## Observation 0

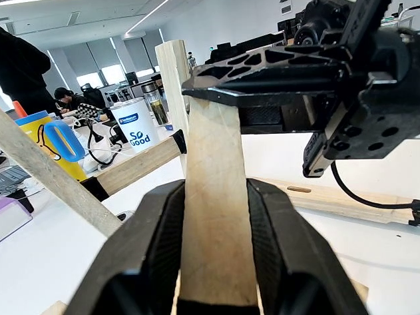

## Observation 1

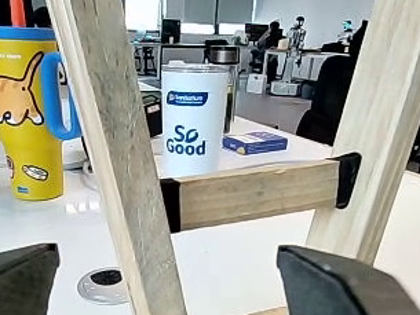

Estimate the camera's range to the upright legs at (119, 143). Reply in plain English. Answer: The depth of the upright legs at (119, 143) is 16.0 cm.
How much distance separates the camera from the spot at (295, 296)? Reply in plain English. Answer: The scene depth at the spot at (295, 296) is 9.1 cm.
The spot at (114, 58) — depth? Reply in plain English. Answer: The spot at (114, 58) sits 15.4 cm from the camera.
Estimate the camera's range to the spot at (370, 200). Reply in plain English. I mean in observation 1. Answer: The spot at (370, 200) sits 23.1 cm from the camera.
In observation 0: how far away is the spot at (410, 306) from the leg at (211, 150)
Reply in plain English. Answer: The distance from the leg at (211, 150) to the spot at (410, 306) is 21.4 cm.
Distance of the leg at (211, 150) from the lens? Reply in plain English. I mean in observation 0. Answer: From the lens, the leg at (211, 150) is about 9.5 cm away.
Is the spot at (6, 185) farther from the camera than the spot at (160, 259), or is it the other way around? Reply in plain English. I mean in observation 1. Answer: Of the pair the spot at (6, 185) and the spot at (160, 259), the one farther out is the spot at (6, 185).
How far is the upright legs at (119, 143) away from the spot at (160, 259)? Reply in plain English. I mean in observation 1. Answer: Going straight from the upright legs at (119, 143) to the spot at (160, 259) covers 5.4 cm.
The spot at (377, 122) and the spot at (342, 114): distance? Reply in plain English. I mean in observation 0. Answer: Going straight from the spot at (377, 122) to the spot at (342, 114) covers 1.6 cm.
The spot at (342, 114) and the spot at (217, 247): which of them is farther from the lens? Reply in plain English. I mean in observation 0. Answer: When the spot at (342, 114) and the spot at (217, 247) are compared by camera distance, the farther is the spot at (342, 114).
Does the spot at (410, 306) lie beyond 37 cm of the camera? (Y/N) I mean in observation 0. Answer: N
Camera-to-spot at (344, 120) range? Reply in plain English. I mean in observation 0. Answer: The spot at (344, 120) sits 9.8 cm from the camera.
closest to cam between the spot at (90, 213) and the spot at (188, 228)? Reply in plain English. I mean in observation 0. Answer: Weighing the spot at (90, 213) against the spot at (188, 228) for camera distance, the nearer is the spot at (188, 228).
